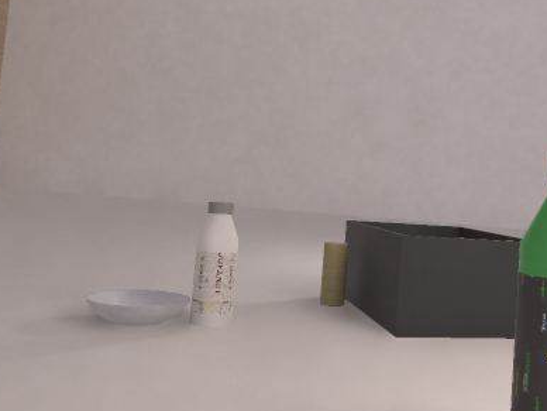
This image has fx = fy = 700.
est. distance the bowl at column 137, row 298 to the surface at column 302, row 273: 0.520 meters
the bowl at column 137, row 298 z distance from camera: 0.916 meters
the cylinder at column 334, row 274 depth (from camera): 1.025 meters
